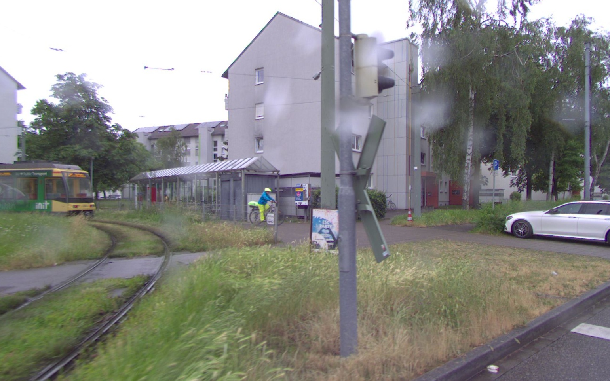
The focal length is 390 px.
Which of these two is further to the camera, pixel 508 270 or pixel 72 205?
pixel 72 205

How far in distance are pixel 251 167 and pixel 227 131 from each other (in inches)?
646

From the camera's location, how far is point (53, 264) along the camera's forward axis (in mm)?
8310

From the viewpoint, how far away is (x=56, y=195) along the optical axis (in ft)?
73.5

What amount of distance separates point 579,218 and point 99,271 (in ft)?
47.7

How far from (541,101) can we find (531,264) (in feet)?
76.6

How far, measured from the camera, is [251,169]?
22.8 meters

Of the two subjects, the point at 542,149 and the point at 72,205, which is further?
the point at 542,149

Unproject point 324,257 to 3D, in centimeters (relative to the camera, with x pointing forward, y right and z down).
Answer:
(716, 36, 118)

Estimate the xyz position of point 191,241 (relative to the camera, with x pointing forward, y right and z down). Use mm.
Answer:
(11328, -3278, 1420)

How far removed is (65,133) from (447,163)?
3432 cm

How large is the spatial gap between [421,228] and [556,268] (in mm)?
8576

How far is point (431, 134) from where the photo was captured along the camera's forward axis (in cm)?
2152

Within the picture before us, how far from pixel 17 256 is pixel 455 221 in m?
17.3

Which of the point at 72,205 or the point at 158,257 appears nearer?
the point at 158,257

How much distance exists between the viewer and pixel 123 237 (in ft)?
42.5

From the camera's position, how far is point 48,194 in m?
22.4

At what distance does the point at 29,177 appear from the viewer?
83.8 feet

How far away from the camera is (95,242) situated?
36.1ft

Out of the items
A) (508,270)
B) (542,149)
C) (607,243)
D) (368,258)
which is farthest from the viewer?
(542,149)

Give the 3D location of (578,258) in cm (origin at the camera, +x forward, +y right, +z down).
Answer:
(955, 662, 158)

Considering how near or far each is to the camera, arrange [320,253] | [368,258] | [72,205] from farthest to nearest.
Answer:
1. [72,205]
2. [368,258]
3. [320,253]

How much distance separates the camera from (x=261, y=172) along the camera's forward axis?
20.1 meters
